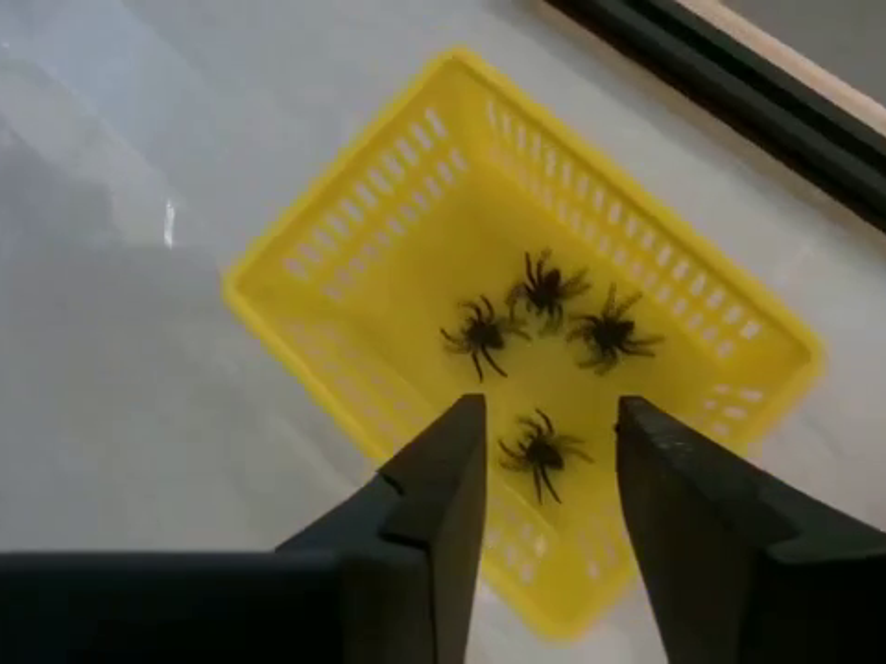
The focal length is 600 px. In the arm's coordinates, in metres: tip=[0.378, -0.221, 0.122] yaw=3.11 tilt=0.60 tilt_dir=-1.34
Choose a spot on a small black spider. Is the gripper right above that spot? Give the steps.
Small black spider: pixel (545, 445)
Where the gripper would land: (592, 450)
Error right in the picture ≈ -0.017 m
Error up in the picture ≈ 0.002 m
Picture right, in the arm's axes = (cos(yaw), sin(yaw)) = (cos(3.11), sin(3.11)) = (-1.000, 0.032)
Picture up, in the arm's axes = (-sin(yaw), cos(yaw)) = (-0.032, -1.000)
Move = error right × picture right + error up × picture up = -0.017 × (-1.000, 0.032) + 0.002 × (-0.032, -1.000) = (0.017, -0.003) m
Target = tip + move = (0.378, -0.221) + (0.017, -0.003) = (0.395, -0.224) m
Length of the move = √(0.017² + (-0.003)²) = 0.017 m
Lined up (within 0.02 m)? 0.017 < 0.02, so yes
